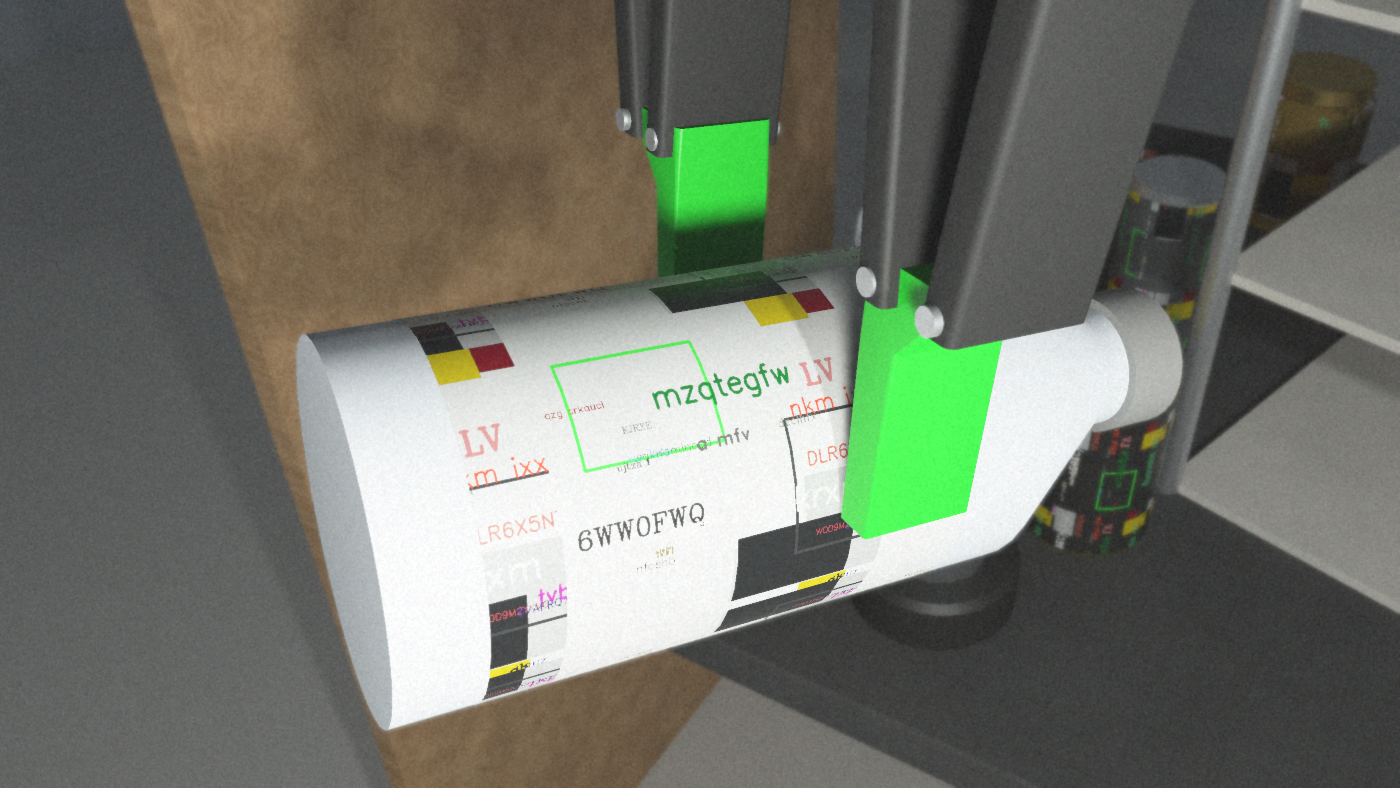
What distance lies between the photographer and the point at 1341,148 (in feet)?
2.978

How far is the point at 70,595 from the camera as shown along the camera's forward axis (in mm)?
1716

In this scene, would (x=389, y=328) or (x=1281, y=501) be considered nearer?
(x=389, y=328)

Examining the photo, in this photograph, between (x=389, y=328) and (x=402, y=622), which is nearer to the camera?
(x=402, y=622)

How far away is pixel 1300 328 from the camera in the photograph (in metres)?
0.866

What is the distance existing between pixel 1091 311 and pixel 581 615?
0.440 ft

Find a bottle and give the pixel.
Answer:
(649,467)

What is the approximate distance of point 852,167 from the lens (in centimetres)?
261.1

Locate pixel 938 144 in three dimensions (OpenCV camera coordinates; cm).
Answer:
(3.3, -3.5, 17.1)

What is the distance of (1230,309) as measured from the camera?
88.9cm

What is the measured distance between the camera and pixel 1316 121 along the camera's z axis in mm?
897

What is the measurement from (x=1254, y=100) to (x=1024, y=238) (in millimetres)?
496

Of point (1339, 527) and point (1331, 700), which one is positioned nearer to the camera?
point (1331, 700)

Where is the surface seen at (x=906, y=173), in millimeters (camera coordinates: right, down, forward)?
(29, -31, 171)

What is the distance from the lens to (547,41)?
2.913ft

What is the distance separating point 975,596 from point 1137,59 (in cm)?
51.4

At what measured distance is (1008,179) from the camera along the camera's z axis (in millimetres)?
152

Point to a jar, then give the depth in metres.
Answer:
(1313, 135), 0.903 metres

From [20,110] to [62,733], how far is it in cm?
211.3
